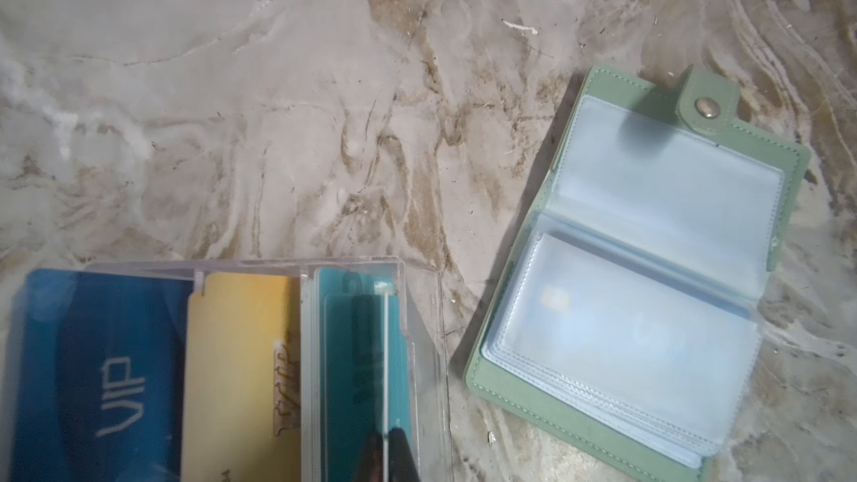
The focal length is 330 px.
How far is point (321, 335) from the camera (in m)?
0.105
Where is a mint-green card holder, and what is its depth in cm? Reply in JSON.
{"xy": [615, 348], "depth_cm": 13.9}
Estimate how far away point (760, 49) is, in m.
0.165
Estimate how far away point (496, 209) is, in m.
0.163
